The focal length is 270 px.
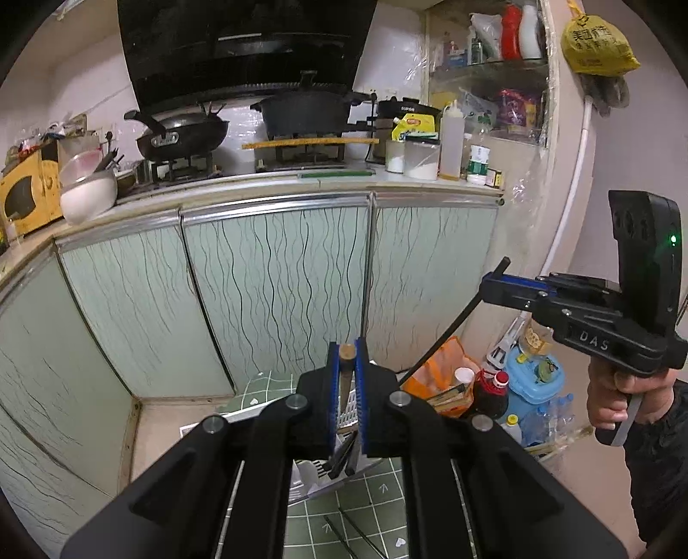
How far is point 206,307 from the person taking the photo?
641 millimetres

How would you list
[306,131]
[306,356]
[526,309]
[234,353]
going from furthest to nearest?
[306,356] > [234,353] > [306,131] > [526,309]

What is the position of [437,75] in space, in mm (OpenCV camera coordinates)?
(419, -945, 851)

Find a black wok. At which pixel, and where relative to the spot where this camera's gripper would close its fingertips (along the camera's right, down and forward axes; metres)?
(185, 133), offset (-0.444, -0.460, 0.418)

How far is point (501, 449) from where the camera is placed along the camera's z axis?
4.8cm

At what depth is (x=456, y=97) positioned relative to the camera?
2.685 feet

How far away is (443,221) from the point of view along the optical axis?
681mm

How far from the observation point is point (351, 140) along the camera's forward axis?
679mm

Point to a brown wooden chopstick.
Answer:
[345,378]

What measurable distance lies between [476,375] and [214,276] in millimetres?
822

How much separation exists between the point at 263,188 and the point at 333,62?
67.5cm

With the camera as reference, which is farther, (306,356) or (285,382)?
(306,356)

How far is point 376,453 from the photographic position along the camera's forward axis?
0.063 m

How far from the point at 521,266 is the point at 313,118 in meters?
0.764

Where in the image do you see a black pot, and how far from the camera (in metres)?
(306,110), 0.645 metres

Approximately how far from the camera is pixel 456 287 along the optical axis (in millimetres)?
827

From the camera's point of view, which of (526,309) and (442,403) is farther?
(442,403)

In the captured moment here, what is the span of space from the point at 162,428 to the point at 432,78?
1884 mm

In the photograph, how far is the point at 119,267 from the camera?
501 millimetres

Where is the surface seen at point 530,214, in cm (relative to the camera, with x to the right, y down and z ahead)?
(52.1, -20.0, 58.6)
